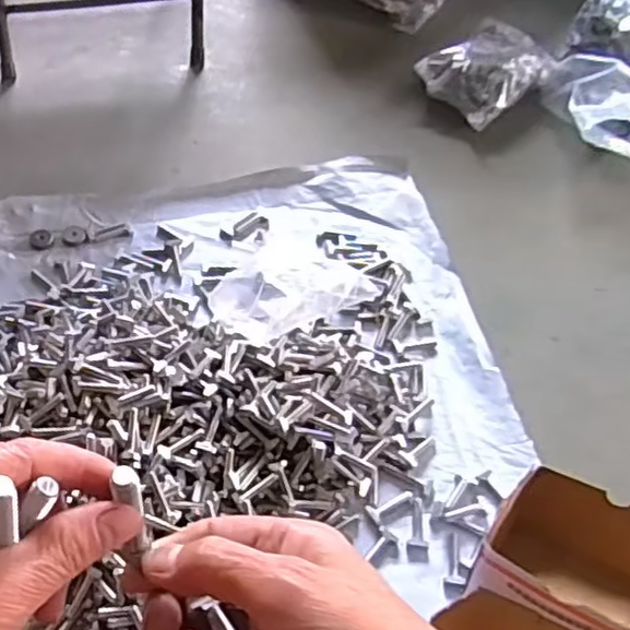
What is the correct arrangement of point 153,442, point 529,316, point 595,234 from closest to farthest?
point 153,442 < point 529,316 < point 595,234

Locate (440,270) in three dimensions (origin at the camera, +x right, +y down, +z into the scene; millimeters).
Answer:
(146, -52, 1011)

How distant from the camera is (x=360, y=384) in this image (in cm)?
84.5

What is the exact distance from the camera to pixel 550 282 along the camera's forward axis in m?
1.05

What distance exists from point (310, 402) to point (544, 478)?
0.798ft

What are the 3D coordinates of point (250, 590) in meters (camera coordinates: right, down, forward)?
(-0.021, 0.087, 0.222)

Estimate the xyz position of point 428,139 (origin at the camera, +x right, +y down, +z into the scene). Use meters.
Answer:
(0.146, -0.250, 1.159)

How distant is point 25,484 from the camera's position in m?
0.21

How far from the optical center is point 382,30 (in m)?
1.33

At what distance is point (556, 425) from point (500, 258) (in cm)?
25.7

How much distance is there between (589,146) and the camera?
117.1 centimetres

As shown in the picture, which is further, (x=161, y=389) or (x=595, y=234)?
(x=595, y=234)

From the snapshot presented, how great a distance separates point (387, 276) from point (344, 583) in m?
0.77

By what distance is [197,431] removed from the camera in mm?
755

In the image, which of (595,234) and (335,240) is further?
(595,234)

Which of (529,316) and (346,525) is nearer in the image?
(346,525)

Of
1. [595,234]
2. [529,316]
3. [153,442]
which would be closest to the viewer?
[153,442]

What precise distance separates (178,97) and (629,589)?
892 millimetres

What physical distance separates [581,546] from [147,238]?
2.016 feet

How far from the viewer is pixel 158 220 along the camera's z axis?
982 millimetres

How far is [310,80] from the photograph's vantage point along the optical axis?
123.1 cm

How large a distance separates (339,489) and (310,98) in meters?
0.67

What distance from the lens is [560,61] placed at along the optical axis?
1241mm
